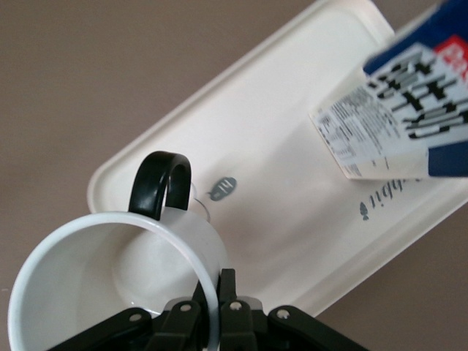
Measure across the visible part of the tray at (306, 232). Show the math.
Real size ≈ 23.1 cm
Edge pixels: (212, 81), (363, 279)
Size in pixels = √((363 − 212)² + (279 − 81)²) = 249 px
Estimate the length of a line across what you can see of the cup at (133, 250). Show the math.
Real size ≈ 9.9 cm
Edge pixels: (32, 251), (225, 250)
Size in pixels = √((225 − 32)² + (251 − 250)²) = 193 px
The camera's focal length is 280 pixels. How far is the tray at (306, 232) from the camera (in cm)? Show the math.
Distance = focal length × real size / size in pixels = 280 × 23.1 / 249 = 26.0 cm
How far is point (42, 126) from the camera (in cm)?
25.7
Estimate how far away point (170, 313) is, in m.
0.114
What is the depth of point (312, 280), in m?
0.263
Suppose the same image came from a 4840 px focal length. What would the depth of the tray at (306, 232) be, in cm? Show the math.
Distance = focal length × real size / size in pixels = 4840 × 23.1 / 249 = 449.0 cm
